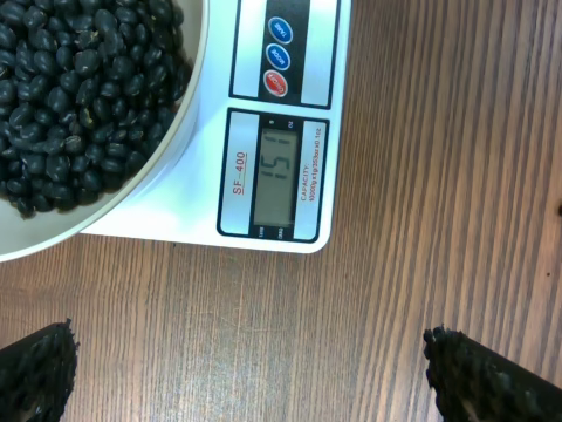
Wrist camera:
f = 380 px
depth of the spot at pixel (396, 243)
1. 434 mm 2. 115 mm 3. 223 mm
3. 223 mm

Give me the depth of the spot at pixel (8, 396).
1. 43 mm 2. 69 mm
2. 69 mm

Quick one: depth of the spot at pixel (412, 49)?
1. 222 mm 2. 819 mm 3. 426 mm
1. 222 mm

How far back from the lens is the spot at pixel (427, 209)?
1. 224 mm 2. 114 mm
1. 224 mm

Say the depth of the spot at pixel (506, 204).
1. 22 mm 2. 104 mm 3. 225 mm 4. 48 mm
3. 225 mm

